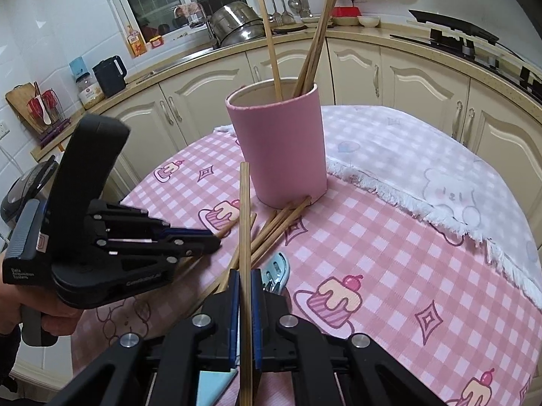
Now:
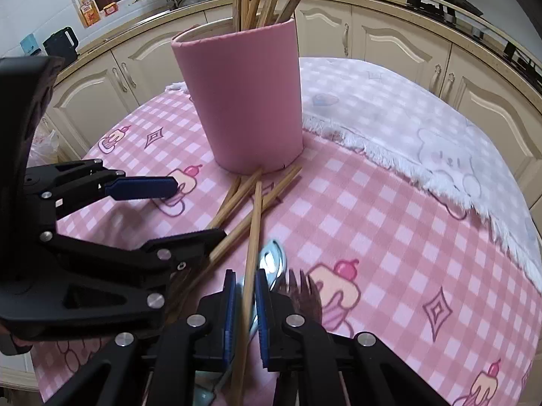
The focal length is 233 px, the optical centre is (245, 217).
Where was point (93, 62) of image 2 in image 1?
[142, 93]
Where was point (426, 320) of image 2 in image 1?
[417, 327]
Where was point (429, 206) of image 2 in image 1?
[427, 234]
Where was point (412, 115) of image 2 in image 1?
[422, 156]
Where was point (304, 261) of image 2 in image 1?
[320, 275]
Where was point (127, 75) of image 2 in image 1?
[174, 109]
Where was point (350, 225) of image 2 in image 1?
[358, 249]
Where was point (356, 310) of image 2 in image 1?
[357, 313]
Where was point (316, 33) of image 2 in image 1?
[349, 74]
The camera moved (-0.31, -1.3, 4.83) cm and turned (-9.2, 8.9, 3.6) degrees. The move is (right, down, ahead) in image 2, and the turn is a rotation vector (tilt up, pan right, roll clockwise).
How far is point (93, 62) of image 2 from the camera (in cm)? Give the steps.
Match in image 1: (142, 93)
Lens distortion: too large to triangulate
Estimated depth ≈ 66.7 cm
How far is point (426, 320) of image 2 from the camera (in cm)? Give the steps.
Match in image 1: (417, 327)
Lens distortion: too large to triangulate
Estimated depth ≈ 9.8 cm
